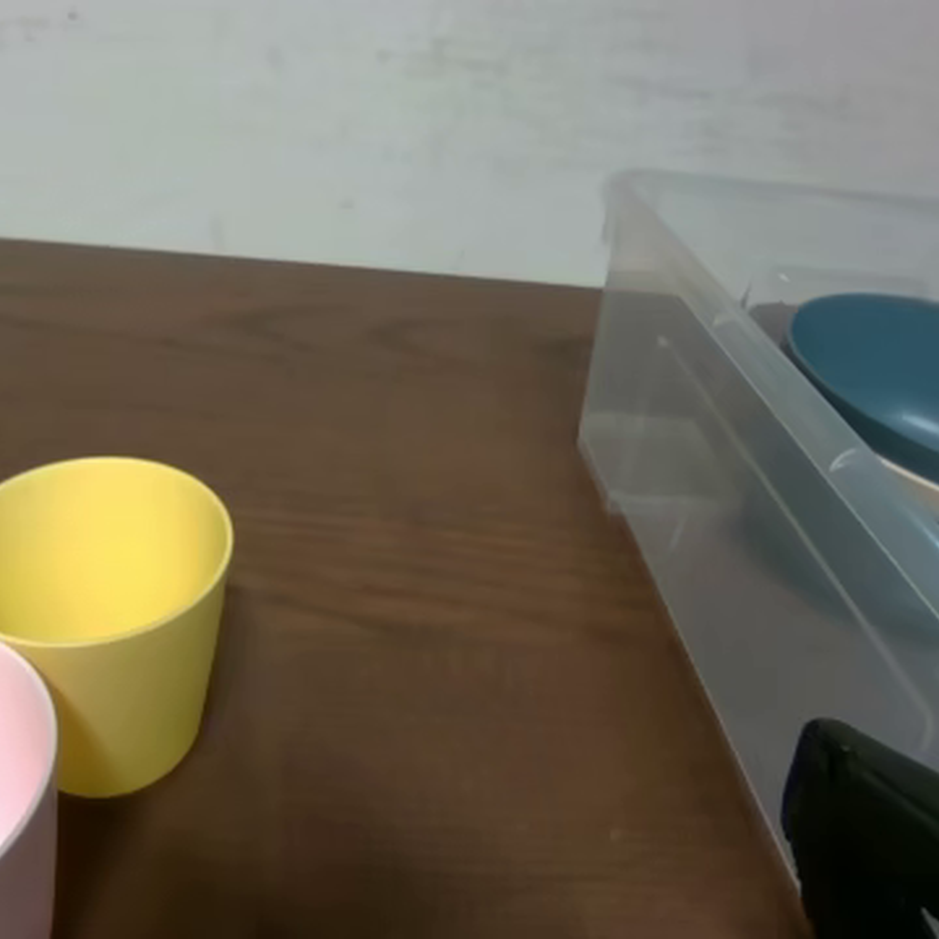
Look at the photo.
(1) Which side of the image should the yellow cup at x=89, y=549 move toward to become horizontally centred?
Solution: right
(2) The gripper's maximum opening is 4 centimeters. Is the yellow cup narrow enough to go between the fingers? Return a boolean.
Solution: false
